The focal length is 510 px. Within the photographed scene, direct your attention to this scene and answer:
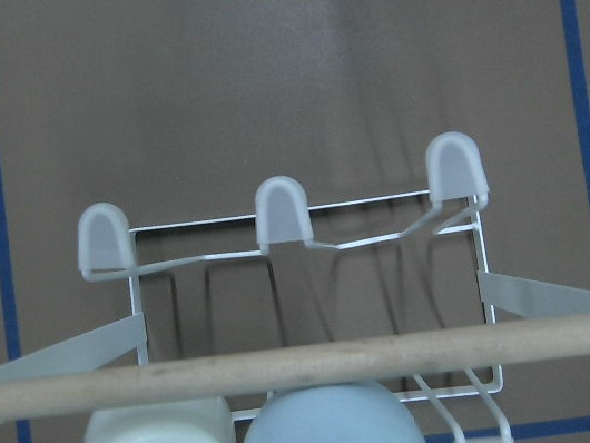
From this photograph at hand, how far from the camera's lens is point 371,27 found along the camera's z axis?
0.34 meters

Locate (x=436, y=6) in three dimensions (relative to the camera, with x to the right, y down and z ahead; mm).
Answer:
(94, -143, 341)

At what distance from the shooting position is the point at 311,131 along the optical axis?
344 mm

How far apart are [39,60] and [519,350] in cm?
35.0

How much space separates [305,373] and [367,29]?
25.4 centimetres

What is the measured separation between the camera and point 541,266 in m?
0.33

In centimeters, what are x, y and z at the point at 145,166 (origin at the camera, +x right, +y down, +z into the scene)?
(-10.2, -3.8, 35.0)

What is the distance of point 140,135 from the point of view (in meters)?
0.35

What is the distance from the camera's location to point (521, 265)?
33.3cm

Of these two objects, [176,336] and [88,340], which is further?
[176,336]

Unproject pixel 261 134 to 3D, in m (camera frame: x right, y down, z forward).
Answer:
(-0.023, -0.059, 0.346)

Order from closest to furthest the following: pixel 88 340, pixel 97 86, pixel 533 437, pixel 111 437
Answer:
1. pixel 111 437
2. pixel 88 340
3. pixel 533 437
4. pixel 97 86

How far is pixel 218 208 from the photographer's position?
0.34m

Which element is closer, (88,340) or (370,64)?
(88,340)

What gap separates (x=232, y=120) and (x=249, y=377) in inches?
8.56

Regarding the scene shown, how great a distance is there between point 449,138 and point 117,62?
25.7 cm

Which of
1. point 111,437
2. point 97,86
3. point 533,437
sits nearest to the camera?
point 111,437

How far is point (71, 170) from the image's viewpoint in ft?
1.16

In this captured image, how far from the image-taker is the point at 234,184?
0.34 metres

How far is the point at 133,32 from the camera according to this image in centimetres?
35.3

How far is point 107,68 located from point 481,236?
275mm

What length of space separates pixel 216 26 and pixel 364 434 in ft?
0.96

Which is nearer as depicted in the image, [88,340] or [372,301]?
[88,340]
